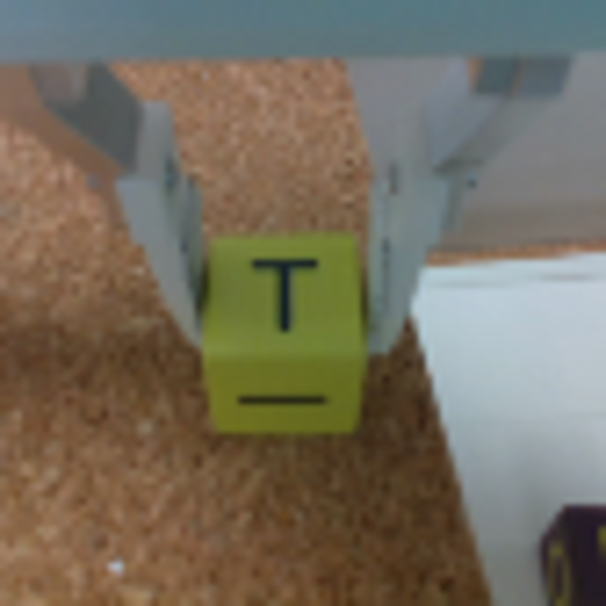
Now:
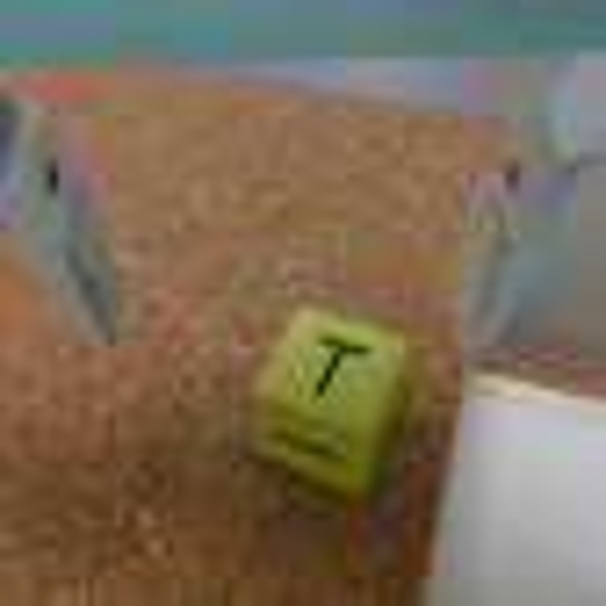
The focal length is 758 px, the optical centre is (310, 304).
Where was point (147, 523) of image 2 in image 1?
[117, 570]
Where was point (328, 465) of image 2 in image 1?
[311, 412]
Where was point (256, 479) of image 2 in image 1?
[226, 463]
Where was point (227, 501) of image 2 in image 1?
[203, 502]
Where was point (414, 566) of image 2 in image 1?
[447, 486]
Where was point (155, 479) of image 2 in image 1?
[100, 513]
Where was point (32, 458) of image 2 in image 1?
out of view
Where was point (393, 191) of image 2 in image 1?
[231, 89]
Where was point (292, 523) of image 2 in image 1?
[292, 495]
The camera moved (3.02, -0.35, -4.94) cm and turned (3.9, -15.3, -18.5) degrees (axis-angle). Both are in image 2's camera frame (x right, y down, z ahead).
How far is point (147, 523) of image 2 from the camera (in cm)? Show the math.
In image 1: (117, 570)
Lens distortion: small
Without the rotation = (117, 570) rotated by (-3.9, 15.3, 18.5) degrees = (238, 573)
Disparity in x = 238 - 147 = 91 px
Pixels from centre = 238 - 310 = -72 px
Depth = (focal length × move right - pixels from centre × move ahead) / disparity = (758 × 3.02 - (-72) × (-4.94)) / 91 = (2289.16 - 355.68) / 91 = 1933.48 / 91 = 21.2 cm
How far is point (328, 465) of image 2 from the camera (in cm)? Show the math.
In image 1: (311, 412)
Lens distortion: small
Without the rotation = (311, 412) rotated by (-3.9, 15.3, 18.5) degrees = (471, 497)
Disparity in x = 471 - 328 = 143 px
Pixels from centre = 471 - 310 = 161 px
Depth = (focal length × move right - pixels from centre × move ahead) / disparity = (758 × 3.02 - 161 × (-4.94)) / 143 = (2289.16 - (-795.34)) / 143 = 3084.5 / 143 = 21.6 cm
